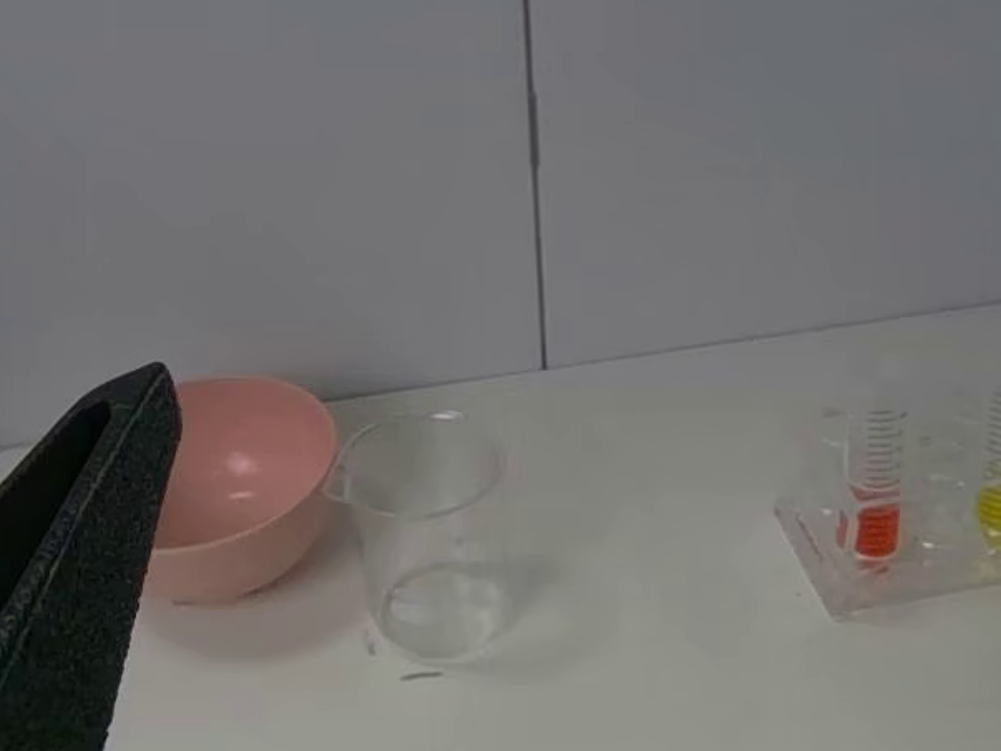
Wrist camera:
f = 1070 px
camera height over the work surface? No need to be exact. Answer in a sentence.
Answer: The camera is at 43 centimeters.
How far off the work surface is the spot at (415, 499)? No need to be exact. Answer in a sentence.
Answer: It's 5 centimeters up.
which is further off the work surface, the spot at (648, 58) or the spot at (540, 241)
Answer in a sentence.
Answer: It's the spot at (648, 58).
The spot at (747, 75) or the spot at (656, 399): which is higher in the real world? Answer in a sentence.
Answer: The spot at (747, 75) is higher.
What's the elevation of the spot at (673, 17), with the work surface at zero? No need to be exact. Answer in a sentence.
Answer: It's 22 centimeters up.
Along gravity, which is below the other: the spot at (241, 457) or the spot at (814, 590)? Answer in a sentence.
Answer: It's the spot at (814, 590).
